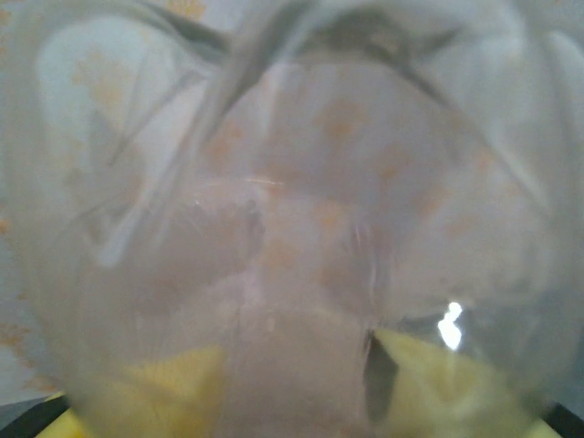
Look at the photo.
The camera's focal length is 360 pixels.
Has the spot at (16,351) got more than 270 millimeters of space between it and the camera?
yes

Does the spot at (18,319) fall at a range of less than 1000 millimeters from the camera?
yes

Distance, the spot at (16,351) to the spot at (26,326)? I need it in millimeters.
56

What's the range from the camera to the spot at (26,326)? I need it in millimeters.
456

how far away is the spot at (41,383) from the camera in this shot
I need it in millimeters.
532

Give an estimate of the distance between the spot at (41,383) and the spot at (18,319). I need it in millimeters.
150

